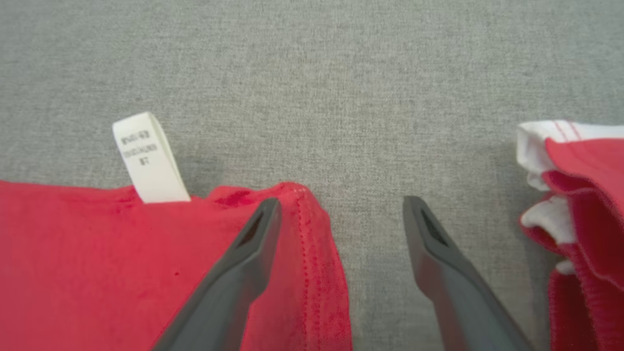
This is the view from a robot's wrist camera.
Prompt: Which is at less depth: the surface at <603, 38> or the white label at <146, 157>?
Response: the white label at <146, 157>

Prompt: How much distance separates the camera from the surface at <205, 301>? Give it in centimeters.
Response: approx. 6.8 centimeters

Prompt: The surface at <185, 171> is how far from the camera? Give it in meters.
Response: approx. 0.140 meters

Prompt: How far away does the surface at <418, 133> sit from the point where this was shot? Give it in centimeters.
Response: approx. 13.9 centimeters

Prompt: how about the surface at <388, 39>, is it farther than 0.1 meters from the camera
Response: yes

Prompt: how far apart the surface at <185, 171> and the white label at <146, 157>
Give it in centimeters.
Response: approx. 3.2 centimeters

